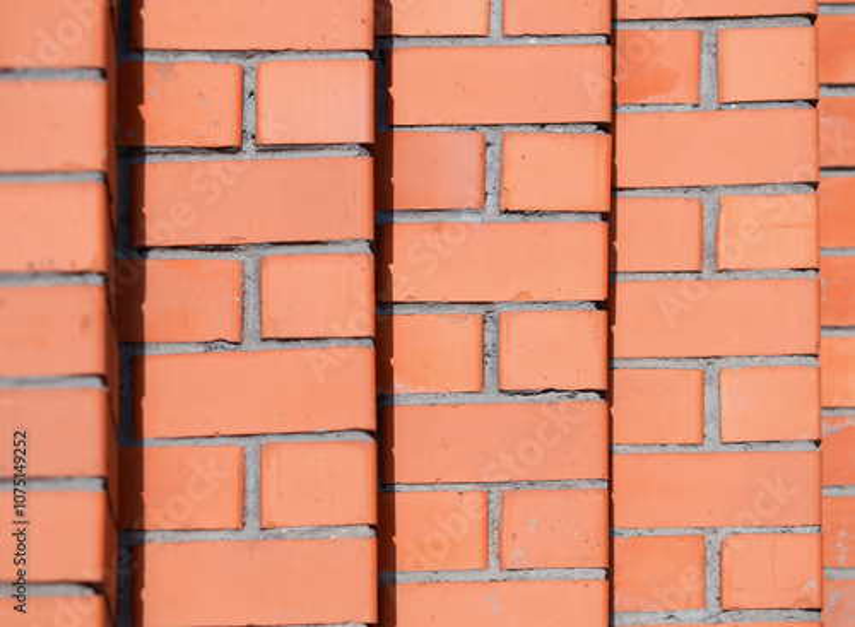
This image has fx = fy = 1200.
How long is the orange brick near (253, 392) physically? (in feet) Leave out the unit.
=> 0.8
What's the distance to the orange brick near (253, 392) from the camera position? (in feet) Leave out the unit.
=> 4.0
